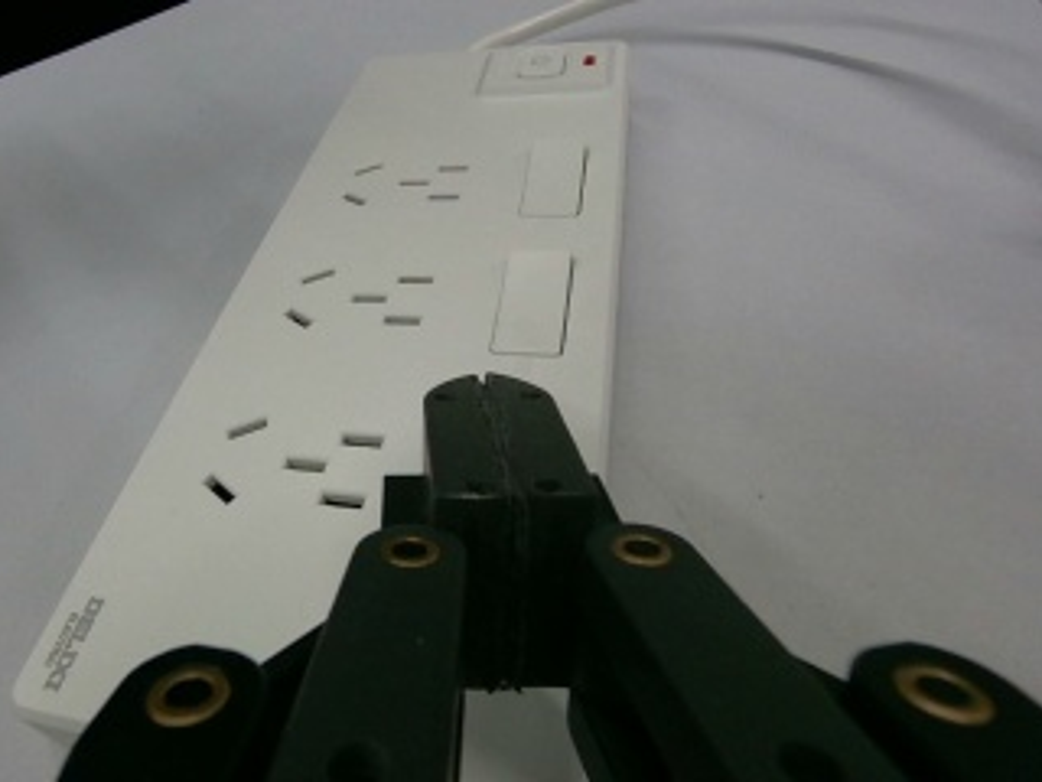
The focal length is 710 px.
How wide do my fingers need to spread to hold the small white switch seen at (532, 311)?
A: 0.026 m
B: 0.012 m
Answer:
B
So how far away from us is the power strip seen at (431, 272) in this picture?
A: 0.156 m
B: 0.094 m
Answer:
A
